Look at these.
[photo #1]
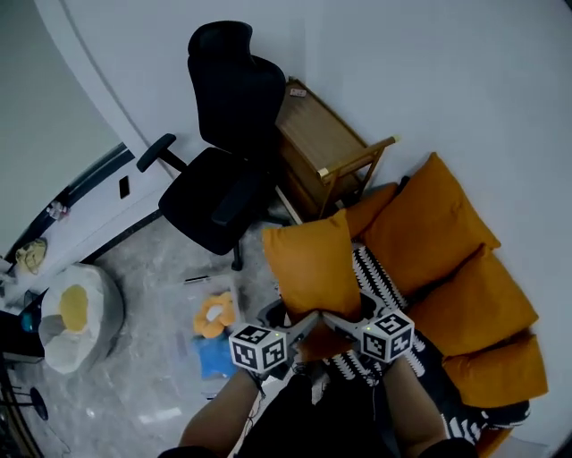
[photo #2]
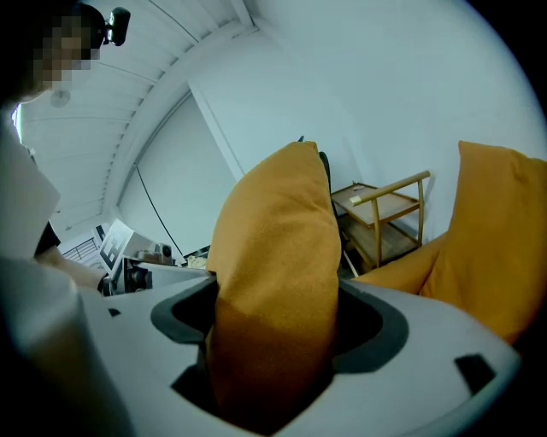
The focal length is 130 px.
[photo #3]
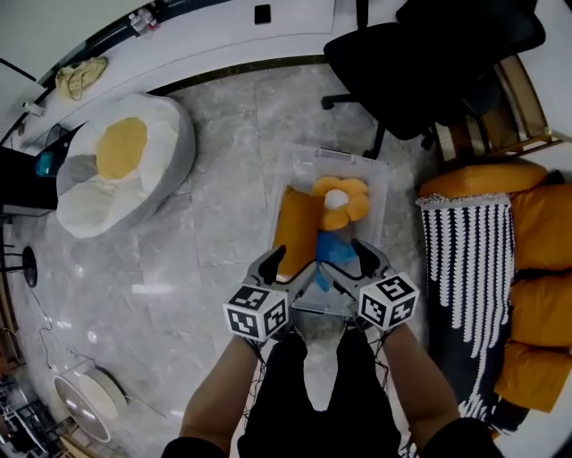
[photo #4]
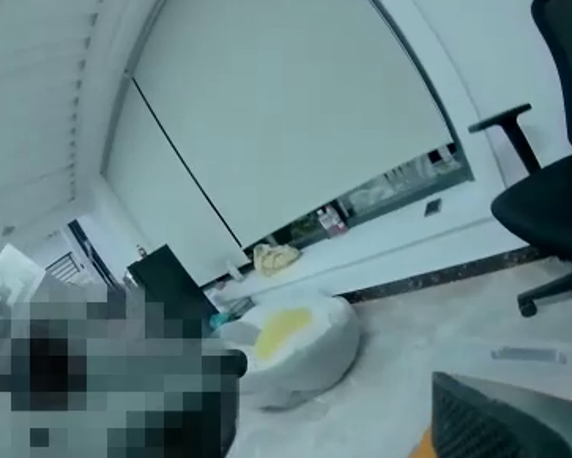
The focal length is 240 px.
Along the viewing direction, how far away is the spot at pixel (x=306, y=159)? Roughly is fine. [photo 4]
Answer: 1.3 metres.
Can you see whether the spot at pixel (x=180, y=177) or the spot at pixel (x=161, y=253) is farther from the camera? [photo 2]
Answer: The spot at pixel (x=180, y=177).
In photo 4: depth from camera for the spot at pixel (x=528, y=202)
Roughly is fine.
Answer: 0.4 metres.
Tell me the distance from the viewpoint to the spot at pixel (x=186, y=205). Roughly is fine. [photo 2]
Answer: 1.6 metres.
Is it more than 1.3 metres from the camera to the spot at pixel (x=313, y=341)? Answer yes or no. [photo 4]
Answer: No.
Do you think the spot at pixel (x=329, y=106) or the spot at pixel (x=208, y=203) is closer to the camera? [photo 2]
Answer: The spot at pixel (x=329, y=106).
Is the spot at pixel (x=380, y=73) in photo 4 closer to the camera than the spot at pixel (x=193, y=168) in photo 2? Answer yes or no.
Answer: Yes.
